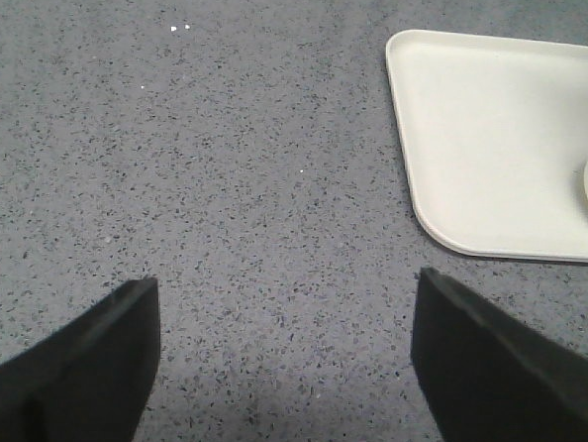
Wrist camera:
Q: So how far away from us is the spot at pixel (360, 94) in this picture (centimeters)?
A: 37.4 cm
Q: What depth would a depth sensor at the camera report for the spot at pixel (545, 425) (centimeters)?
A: 6.7 cm
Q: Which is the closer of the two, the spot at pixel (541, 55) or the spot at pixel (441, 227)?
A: the spot at pixel (441, 227)
